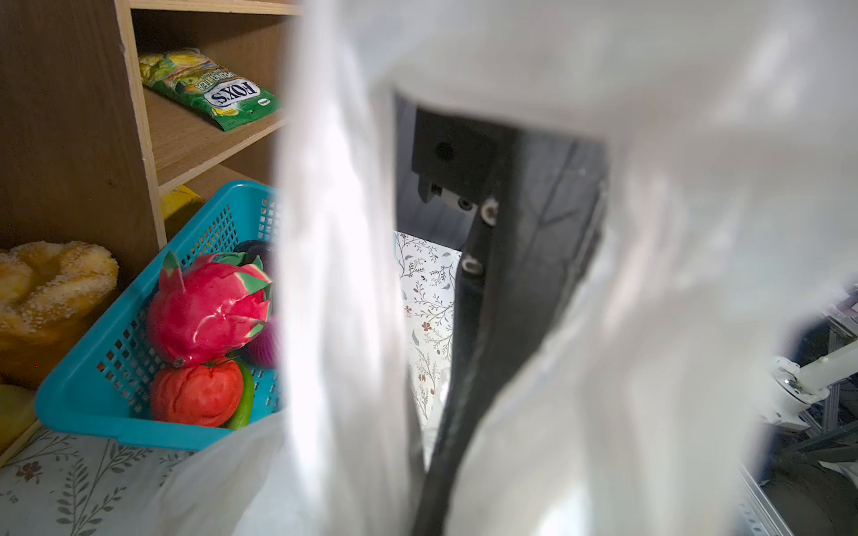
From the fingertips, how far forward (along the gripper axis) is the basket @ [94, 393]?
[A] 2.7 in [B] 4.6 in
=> [B] 4.6 in
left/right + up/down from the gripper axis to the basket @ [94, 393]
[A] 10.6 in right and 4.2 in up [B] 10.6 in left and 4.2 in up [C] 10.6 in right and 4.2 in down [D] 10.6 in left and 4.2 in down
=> [D] 10.6 in left and 4.2 in down
